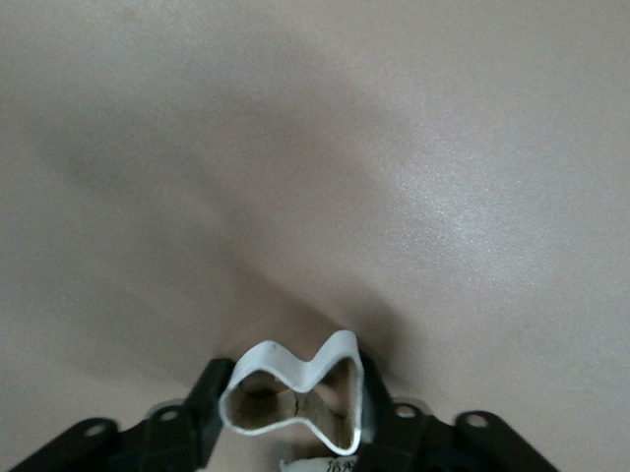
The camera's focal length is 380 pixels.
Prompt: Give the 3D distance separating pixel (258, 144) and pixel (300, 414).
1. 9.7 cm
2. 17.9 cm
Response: 1

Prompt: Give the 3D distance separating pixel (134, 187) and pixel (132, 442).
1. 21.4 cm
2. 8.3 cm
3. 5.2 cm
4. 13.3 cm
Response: 2

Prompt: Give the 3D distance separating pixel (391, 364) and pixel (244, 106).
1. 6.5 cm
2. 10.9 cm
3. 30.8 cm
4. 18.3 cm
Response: 2

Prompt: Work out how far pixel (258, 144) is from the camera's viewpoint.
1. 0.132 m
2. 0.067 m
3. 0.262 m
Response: 1

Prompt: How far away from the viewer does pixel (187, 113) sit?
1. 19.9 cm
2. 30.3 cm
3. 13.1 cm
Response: 3

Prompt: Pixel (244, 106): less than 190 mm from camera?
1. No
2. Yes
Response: 2

